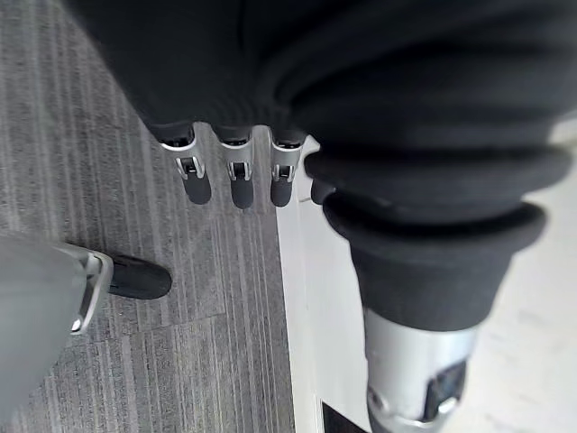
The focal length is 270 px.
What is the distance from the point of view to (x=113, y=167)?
428 millimetres

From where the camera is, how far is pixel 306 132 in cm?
6.5

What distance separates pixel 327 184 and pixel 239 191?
0.138 m

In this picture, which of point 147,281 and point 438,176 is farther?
point 147,281

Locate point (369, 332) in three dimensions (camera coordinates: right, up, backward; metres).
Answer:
(0.020, -0.029, -0.073)

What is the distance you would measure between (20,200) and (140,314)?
0.836 feet

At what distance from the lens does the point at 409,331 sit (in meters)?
0.064

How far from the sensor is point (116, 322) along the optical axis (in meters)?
0.488

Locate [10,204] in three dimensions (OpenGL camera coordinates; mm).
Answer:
(-392, 27, -371)

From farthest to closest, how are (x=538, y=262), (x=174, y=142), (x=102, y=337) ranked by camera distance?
(x=102, y=337), (x=538, y=262), (x=174, y=142)

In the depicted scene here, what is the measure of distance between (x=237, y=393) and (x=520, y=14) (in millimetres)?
711

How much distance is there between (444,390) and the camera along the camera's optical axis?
0.068 meters

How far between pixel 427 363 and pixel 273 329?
61.4cm

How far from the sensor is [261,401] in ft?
2.065

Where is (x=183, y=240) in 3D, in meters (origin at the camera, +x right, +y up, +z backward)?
(-0.204, -0.030, -0.494)

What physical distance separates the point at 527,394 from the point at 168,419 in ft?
1.925

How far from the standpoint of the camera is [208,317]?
1.838 ft

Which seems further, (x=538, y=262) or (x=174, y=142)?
(x=538, y=262)

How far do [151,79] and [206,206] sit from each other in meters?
0.492

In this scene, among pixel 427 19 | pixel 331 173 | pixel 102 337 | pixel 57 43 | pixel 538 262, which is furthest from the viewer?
pixel 102 337

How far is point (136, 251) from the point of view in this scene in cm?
45.4

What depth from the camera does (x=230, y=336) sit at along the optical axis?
23.04 inches
